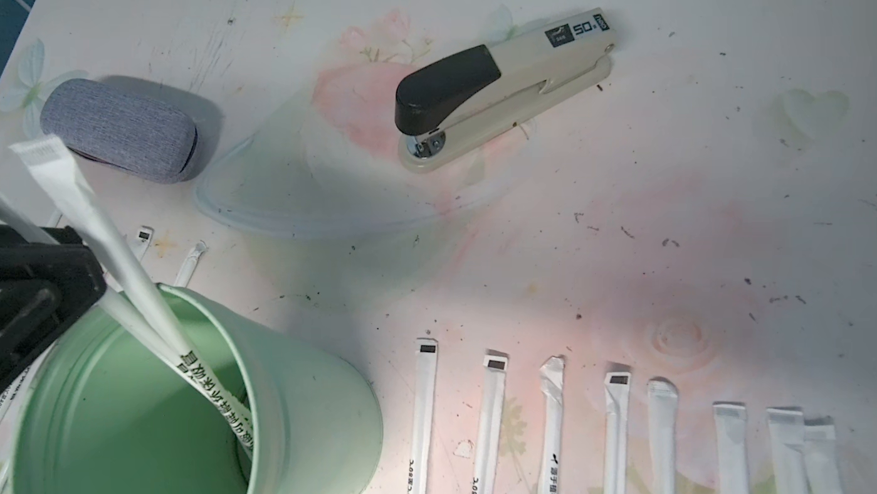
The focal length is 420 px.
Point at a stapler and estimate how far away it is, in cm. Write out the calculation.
Position in the image: (477, 92)
Edges: (401, 132), (609, 24)
Size in the image = √((609 − 401)² + (132 − 24)²) = 234 px
Physical size ≈ 14.6 cm
Distance from the camera = focal length × physical size / size in the image = 420 × 14.6 / 234 = 26.2 cm
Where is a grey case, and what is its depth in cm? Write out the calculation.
Position in the image: (122, 128)
Edges: (111, 164), (137, 95)
Size in the image = √((137 − 111)² + (164 − 95)²) = 74 px
Physical size ≈ 5.9 cm
Distance from the camera = focal length × physical size / size in the image = 420 × 5.9 / 74 = 33.5 cm
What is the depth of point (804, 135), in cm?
26.1
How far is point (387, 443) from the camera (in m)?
0.28
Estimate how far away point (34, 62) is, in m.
0.45
